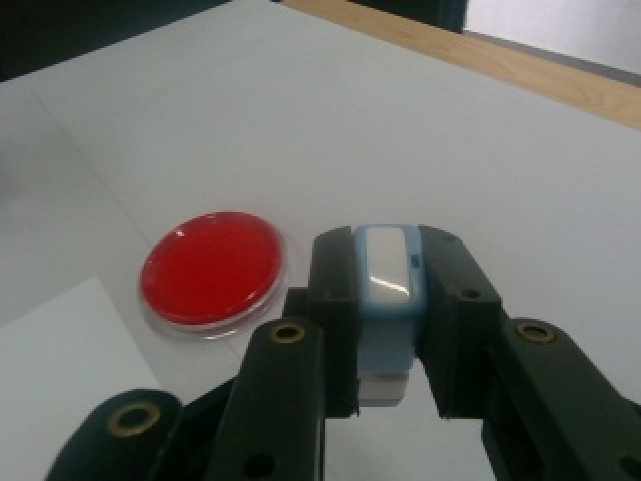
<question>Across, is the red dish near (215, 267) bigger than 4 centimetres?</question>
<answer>Yes.</answer>
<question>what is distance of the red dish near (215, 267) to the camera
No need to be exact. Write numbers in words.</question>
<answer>Twenty-three centimetres.</answer>
